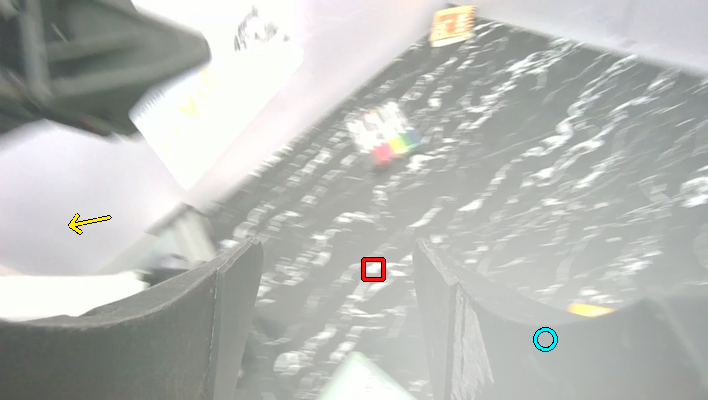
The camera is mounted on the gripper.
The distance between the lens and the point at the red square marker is 51.0 cm.
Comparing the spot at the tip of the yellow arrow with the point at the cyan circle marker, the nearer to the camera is the point at the cyan circle marker.
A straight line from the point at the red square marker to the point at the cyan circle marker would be 46.6 cm long.
